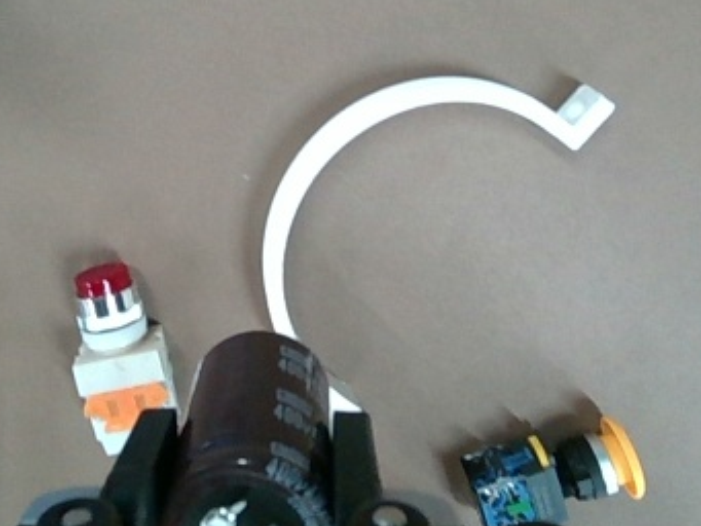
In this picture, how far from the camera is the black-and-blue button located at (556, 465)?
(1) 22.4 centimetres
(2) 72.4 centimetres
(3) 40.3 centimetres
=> (3) 40.3 centimetres
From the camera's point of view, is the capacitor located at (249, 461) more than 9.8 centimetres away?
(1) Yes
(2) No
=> (1) Yes
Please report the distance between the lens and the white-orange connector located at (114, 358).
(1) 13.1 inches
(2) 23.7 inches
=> (1) 13.1 inches
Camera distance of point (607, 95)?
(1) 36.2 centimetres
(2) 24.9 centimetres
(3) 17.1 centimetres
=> (1) 36.2 centimetres
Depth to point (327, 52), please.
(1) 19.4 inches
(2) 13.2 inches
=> (2) 13.2 inches
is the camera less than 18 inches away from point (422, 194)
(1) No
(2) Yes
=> (2) Yes
